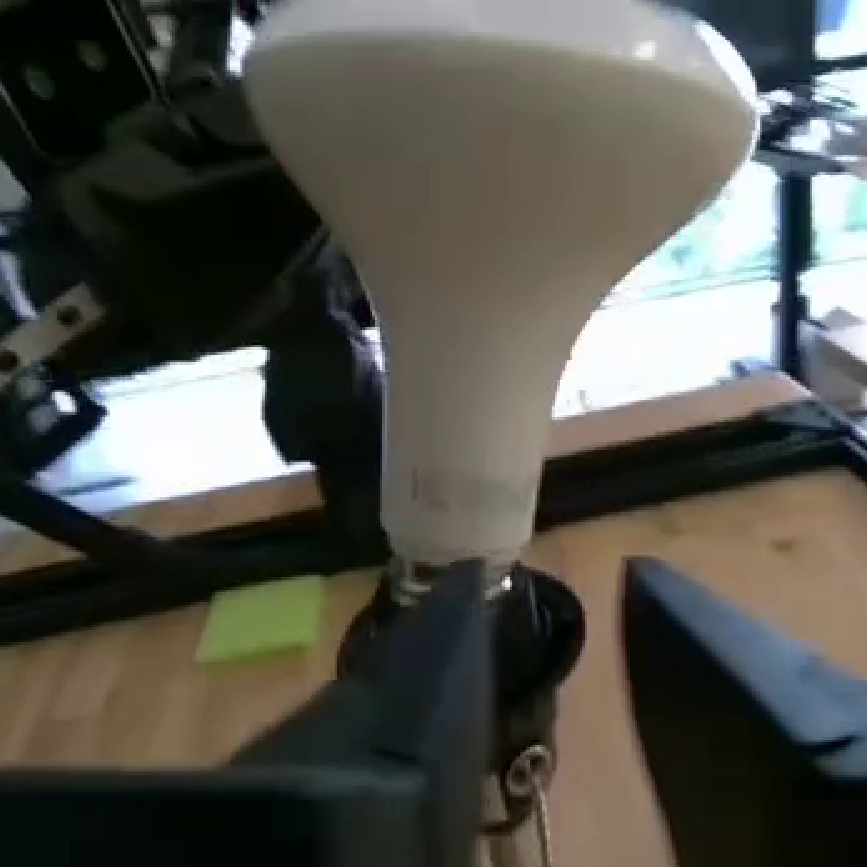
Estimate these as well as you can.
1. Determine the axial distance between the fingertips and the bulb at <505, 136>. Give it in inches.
0.4 inches
